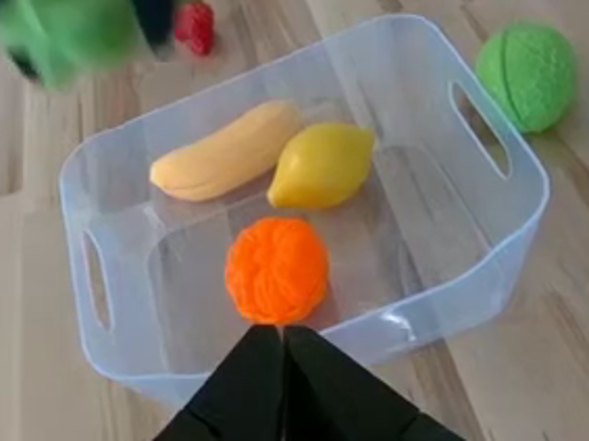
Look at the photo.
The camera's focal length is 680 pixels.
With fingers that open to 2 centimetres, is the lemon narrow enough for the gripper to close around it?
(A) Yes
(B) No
(B) No

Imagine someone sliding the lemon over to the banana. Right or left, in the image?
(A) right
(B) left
(B) left

